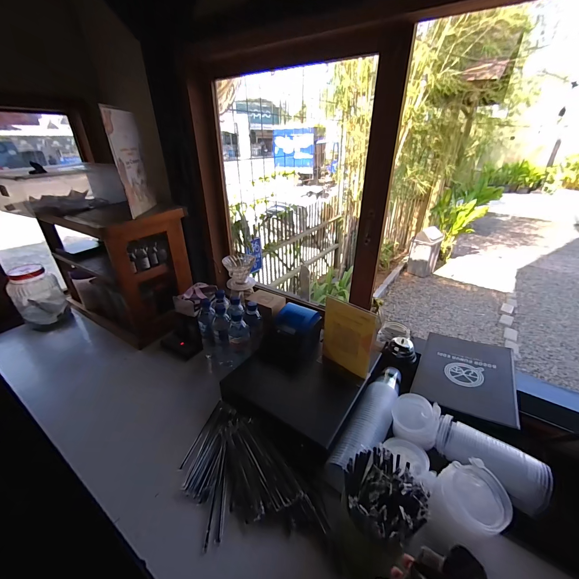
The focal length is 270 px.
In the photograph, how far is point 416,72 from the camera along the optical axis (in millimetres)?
2127

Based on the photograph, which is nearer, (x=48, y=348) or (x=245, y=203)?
(x=48, y=348)

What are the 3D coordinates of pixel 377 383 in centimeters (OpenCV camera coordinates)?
(24.8, 26.4, 77.3)

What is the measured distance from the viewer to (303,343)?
87.1cm

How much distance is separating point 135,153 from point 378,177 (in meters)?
0.756

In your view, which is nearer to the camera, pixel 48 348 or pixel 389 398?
pixel 389 398

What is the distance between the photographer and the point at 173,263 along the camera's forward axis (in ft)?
3.415

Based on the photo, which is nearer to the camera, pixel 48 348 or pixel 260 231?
pixel 48 348

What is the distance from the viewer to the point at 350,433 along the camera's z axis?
24.83 inches

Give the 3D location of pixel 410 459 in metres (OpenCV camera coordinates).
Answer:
(0.248, 0.350, 0.562)

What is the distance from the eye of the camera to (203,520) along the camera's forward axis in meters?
0.545

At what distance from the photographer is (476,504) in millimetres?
472

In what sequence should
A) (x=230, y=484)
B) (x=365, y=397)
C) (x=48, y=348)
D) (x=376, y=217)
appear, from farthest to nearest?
1. (x=48, y=348)
2. (x=376, y=217)
3. (x=365, y=397)
4. (x=230, y=484)

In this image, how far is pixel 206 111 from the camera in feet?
3.094

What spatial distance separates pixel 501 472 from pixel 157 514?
0.705 m

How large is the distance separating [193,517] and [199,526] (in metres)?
0.022

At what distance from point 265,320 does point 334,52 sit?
797mm

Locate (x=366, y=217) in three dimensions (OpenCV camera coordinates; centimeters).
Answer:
(22.8, -21.4, 81.3)

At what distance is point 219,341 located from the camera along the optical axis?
0.851 m

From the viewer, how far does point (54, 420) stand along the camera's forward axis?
74.7 centimetres

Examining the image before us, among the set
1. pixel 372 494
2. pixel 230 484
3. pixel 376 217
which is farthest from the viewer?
pixel 376 217

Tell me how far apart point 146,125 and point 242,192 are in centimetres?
163.7

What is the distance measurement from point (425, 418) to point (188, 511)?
55.0 cm
